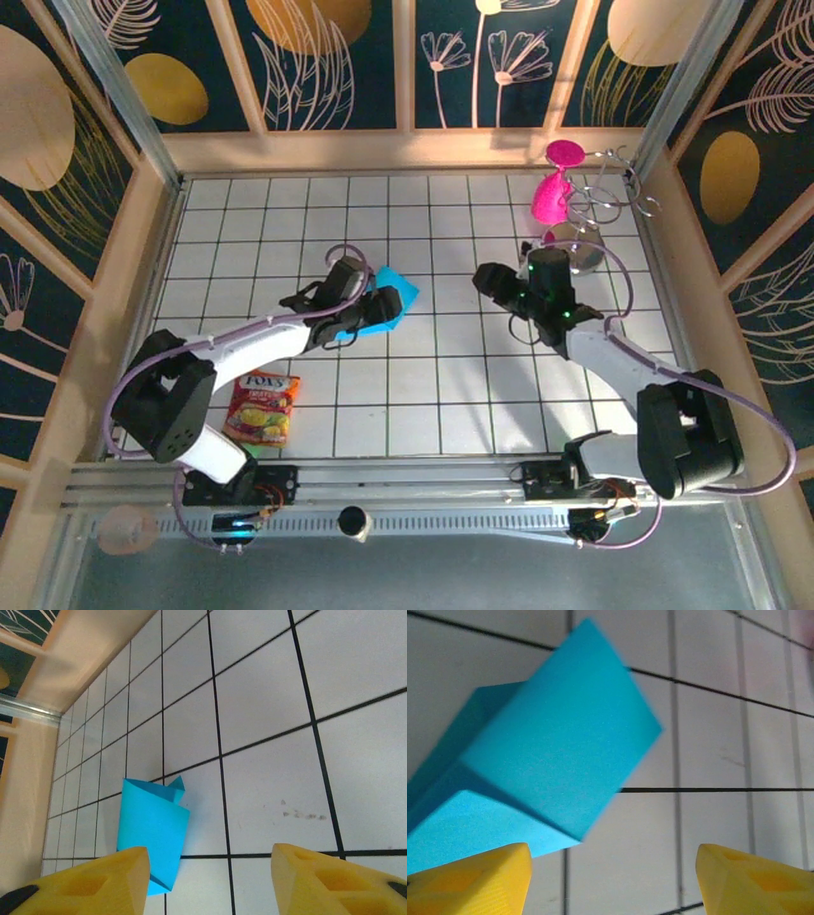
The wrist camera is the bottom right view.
Q1. What is the depth gap between the gripper fingertips and the blue sheet near column 560, row 756, along the approach direction only?
A1. 6.7 cm

Q2. What's the left-right and up-down distance between where the gripper is pointing and the blue sheet near column 560, row 756?
A2. left by 3.1 cm / up by 1.0 cm

